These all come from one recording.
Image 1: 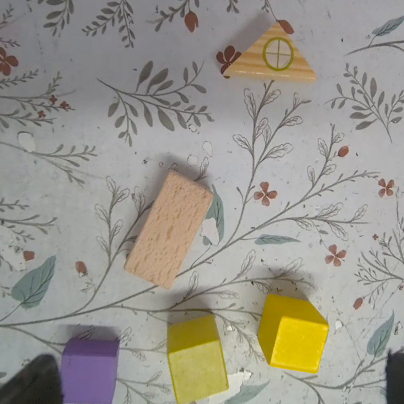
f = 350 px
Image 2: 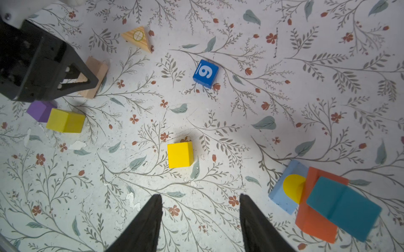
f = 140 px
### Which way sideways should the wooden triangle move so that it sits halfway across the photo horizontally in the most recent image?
right

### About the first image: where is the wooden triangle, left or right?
right

